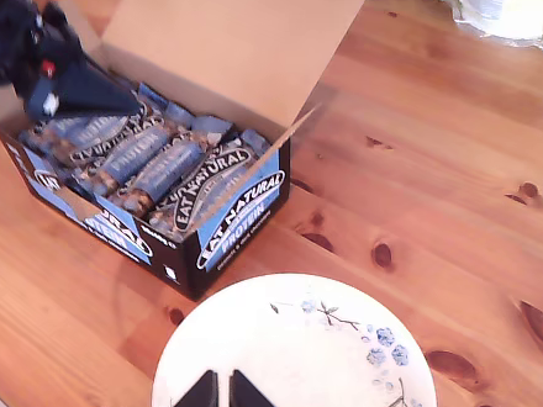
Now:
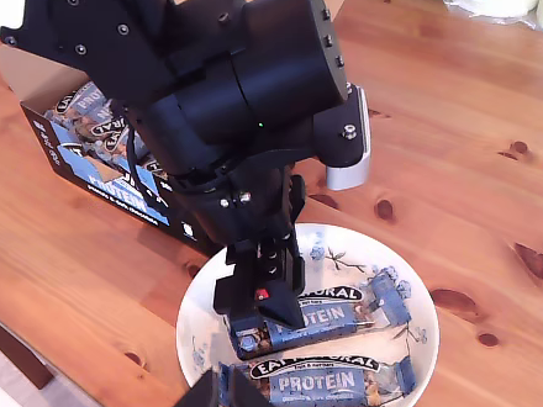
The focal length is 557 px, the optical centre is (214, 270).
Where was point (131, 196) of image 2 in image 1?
[110, 231]
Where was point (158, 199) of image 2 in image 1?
[139, 240]
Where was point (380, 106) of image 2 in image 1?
[382, 135]
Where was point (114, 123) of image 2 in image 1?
[95, 149]
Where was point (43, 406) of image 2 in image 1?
out of view
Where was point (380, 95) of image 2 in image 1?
[383, 123]
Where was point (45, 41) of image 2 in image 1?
moved
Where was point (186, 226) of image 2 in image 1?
[169, 269]
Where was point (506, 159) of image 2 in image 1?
[514, 203]
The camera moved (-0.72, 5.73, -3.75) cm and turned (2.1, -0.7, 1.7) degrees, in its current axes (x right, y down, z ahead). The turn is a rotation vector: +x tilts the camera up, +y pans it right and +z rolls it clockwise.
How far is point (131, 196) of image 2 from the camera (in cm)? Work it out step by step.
In image 1: (110, 231)
Lens distortion: small
Corrected for the turn = (110, 231) rotated by (-2.1, 0.7, -1.7) degrees = (116, 255)
Disparity in y = 255 - 196 = 59 px
Pixels from centre = 255 - 270 = -15 px
Depth = (focal length · move down - pixels from centre · move ahead) / disparity = (557 · 5.73 - (-15) · (-3.75)) / 59 = (3191.61 - 56.25) / 59 = 3135.36 / 59 = 53.1 cm
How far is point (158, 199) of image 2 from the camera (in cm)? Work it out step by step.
In image 1: (139, 240)
Lens distortion: small
Corrected for the turn = (139, 240) rotated by (-2.1, 0.7, -1.7) degrees = (145, 263)
Disparity in y = 263 - 199 = 64 px
Pixels from centre = 263 - 270 = -7 px
Depth = (focal length · move down - pixels from centre · move ahead) / disparity = (557 · 5.73 - (-7) · (-3.75)) / 64 = (3191.61 - 26.25) / 64 = 3165.36 / 64 = 49.5 cm
